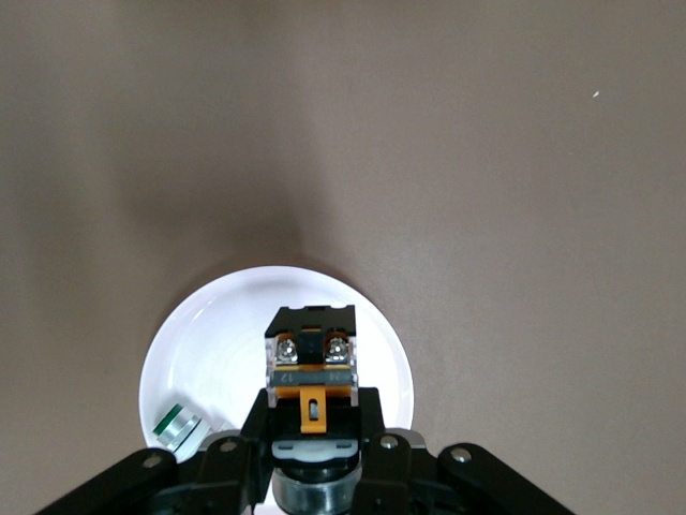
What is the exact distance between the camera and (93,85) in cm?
28.2

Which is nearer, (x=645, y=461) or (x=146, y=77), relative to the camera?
(x=146, y=77)

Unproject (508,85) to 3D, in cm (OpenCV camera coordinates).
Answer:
(11.5, -12.3, 29.2)

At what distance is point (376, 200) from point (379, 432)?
0.632ft

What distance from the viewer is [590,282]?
0.301 meters

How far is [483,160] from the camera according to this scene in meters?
0.294

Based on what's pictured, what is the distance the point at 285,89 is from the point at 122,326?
20.1 centimetres

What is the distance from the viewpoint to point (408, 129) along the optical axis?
0.291 meters

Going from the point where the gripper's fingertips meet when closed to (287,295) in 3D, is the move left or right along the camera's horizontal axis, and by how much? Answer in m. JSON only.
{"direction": "left", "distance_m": 0.029}

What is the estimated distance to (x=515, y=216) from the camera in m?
0.296

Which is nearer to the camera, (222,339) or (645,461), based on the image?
(222,339)

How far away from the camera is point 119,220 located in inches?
11.30

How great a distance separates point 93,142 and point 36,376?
16.9 cm

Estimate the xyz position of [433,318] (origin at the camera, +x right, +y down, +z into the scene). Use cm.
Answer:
(6.3, 4.2, 29.8)

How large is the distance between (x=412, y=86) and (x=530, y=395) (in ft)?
0.783

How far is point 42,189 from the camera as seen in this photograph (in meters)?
0.284

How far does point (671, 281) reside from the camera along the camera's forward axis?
0.303 meters

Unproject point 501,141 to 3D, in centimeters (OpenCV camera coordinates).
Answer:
(11.0, -8.4, 29.3)

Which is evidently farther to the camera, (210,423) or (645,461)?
(645,461)

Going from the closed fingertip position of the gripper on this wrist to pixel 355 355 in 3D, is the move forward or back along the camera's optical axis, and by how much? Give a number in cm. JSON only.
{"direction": "back", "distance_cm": 3.3}

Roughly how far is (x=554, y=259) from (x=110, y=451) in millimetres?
348

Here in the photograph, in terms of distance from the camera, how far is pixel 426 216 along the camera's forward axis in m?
0.294

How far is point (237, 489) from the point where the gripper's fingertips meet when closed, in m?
0.073

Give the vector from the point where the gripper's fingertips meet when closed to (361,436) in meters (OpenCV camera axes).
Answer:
(0.016, -0.006, -0.039)

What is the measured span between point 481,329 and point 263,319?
15.6 centimetres
